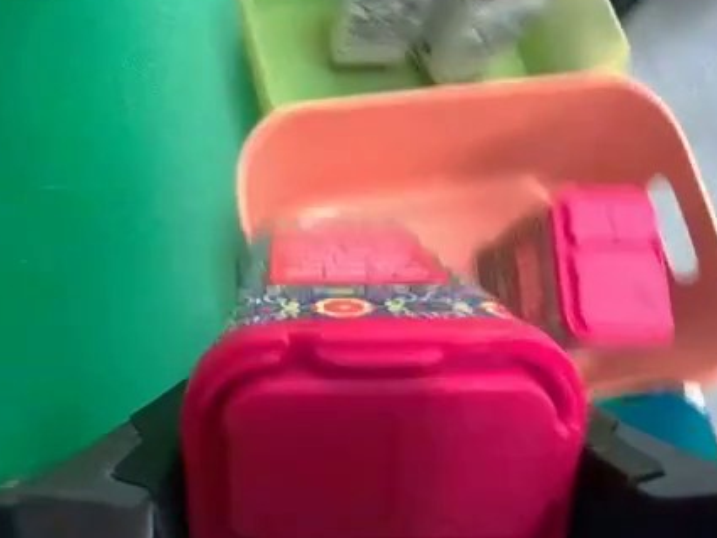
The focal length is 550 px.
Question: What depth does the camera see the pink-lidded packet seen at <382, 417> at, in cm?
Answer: 6.2 cm.

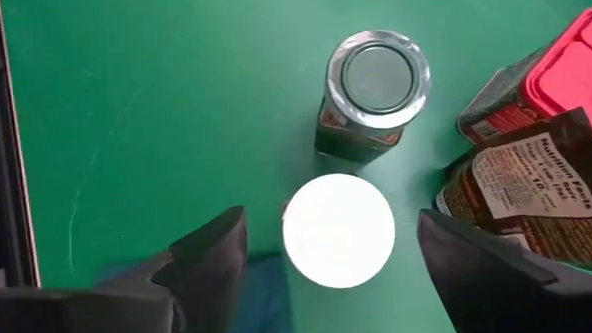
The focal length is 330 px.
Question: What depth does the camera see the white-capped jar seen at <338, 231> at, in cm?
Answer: 12.8 cm.

